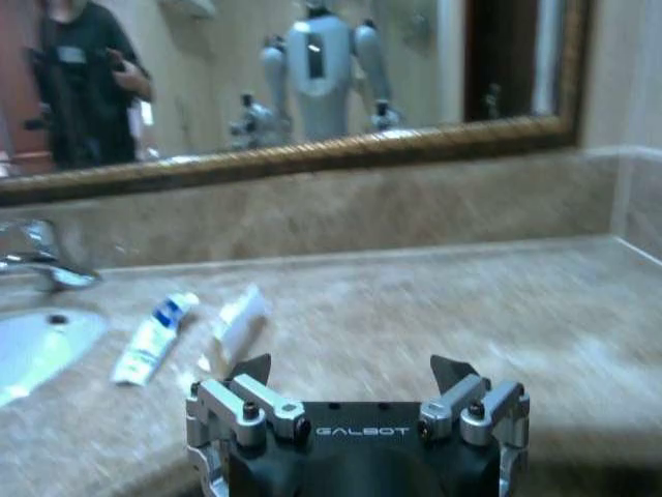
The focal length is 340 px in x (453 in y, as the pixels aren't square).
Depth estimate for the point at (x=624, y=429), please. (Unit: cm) 31.5 cm
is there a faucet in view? yes, there's a shiny metal faucet by the sink on the left.
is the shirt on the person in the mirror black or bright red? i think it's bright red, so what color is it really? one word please black
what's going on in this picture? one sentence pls a robot gripper is held over a beige stone bathroom counter with a sink and two tube-like items on it, and a mirror behind shows a robot and a person.
